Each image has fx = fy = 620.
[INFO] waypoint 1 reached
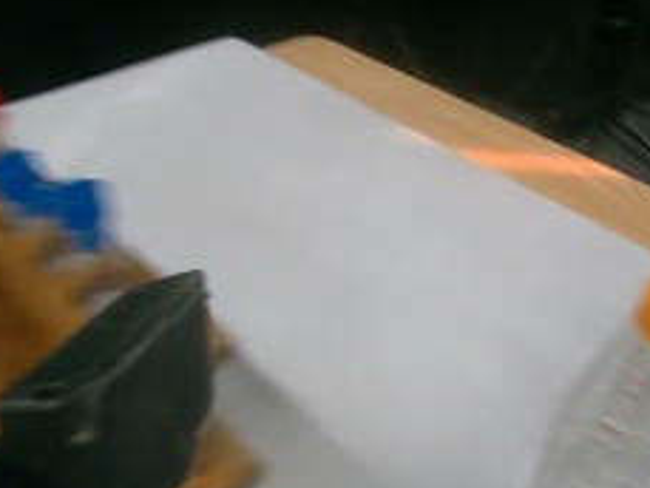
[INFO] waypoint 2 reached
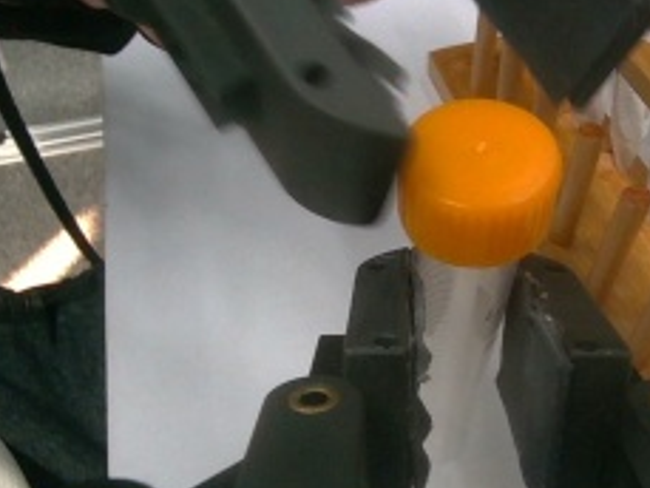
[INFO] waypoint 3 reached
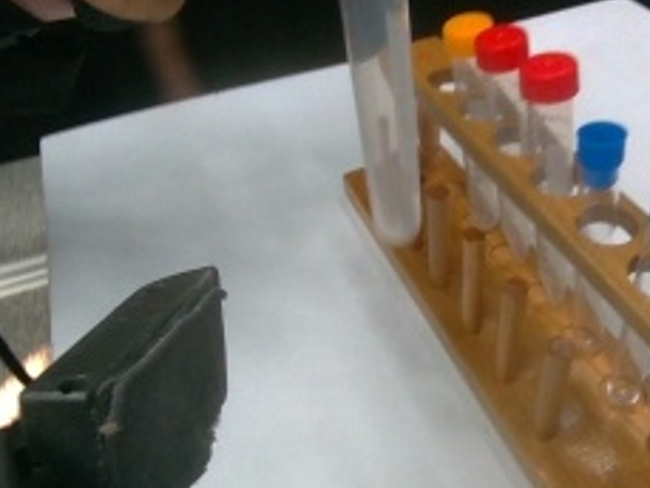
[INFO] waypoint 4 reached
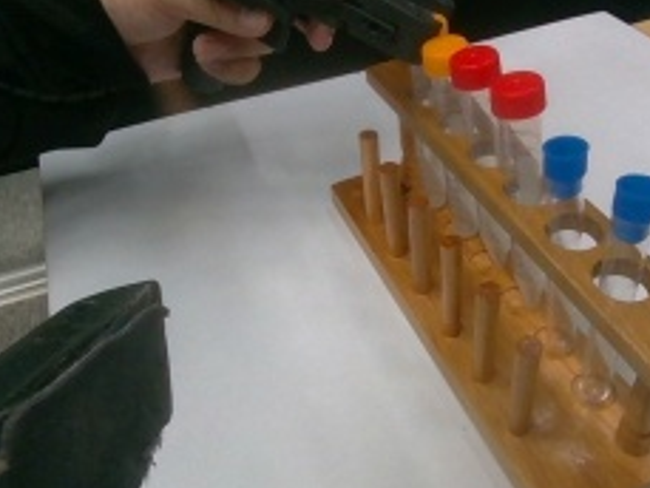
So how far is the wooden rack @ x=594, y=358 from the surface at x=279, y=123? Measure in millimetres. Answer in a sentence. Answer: The estimated distance from the surface at x=279, y=123 to the wooden rack @ x=594, y=358 is 312 millimeters.
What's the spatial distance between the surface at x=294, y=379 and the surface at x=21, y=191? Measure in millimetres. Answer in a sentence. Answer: Measured in 3D, the distance from the surface at x=294, y=379 to the surface at x=21, y=191 is 1516 millimeters.
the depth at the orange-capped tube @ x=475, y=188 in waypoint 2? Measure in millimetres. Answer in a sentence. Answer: The z-distance from the camera to the orange-capped tube @ x=475, y=188 in waypoint 2 is 63 millimeters.
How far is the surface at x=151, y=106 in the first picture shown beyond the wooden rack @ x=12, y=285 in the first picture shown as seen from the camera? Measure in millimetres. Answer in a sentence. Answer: The surface at x=151, y=106 in the first picture shown sits deeper in the scene than the wooden rack @ x=12, y=285 in the first picture shown, by 274 millimeters.
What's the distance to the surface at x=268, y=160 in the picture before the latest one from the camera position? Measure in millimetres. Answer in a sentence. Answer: The surface at x=268, y=160 in the picture before the latest one appears at a camera distance of 422 millimeters.
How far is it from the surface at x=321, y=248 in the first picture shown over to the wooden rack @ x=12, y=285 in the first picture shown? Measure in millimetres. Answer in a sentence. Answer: Between the surface at x=321, y=248 in the first picture shown and the wooden rack @ x=12, y=285 in the first picture shown, the distance is 172 millimeters.
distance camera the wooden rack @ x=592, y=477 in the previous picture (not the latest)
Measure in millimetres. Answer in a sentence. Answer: From the lens, the wooden rack @ x=592, y=477 in the previous picture (not the latest) is about 219 millimeters away.
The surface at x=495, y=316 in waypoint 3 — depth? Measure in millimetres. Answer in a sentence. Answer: The surface at x=495, y=316 in waypoint 3 has a depth from the camera of 281 millimeters.
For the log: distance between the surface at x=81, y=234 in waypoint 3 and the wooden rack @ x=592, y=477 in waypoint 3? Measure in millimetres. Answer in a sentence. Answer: In the real scene, the surface at x=81, y=234 in waypoint 3 and the wooden rack @ x=592, y=477 in waypoint 3 are separated by 314 millimeters, point to point.
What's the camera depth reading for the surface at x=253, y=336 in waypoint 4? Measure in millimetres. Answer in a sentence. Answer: The z-distance from the camera to the surface at x=253, y=336 in waypoint 4 is 330 millimeters.
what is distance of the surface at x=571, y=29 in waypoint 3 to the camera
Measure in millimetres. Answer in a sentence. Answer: The estimated depth of the surface at x=571, y=29 in waypoint 3 from the camera is 507 millimeters.
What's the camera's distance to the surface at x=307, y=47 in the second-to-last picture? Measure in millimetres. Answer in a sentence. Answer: The surface at x=307, y=47 in the second-to-last picture appears at a camera distance of 1204 millimeters.
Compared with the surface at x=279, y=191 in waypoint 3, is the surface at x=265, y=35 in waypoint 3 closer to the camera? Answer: no
